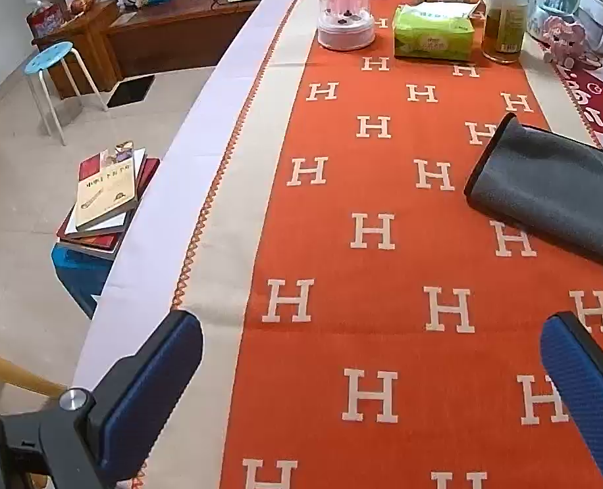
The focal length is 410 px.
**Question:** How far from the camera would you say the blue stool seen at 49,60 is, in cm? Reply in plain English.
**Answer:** The blue stool seen at 49,60 lies at roughly 167.5 cm from the camera.

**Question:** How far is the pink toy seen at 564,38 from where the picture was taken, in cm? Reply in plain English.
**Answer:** The range from the camera to the pink toy seen at 564,38 is 53.6 cm.

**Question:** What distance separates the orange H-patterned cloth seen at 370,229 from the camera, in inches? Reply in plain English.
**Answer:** The orange H-patterned cloth seen at 370,229 has a depth from the camera of 16.7 in.

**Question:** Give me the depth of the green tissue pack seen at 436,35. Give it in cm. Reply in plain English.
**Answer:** The distance between the lens and the green tissue pack seen at 436,35 is 57.1 cm.

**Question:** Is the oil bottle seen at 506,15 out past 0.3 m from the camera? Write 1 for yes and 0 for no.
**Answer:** 1

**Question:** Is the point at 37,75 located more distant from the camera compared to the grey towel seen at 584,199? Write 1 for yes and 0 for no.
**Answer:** 1

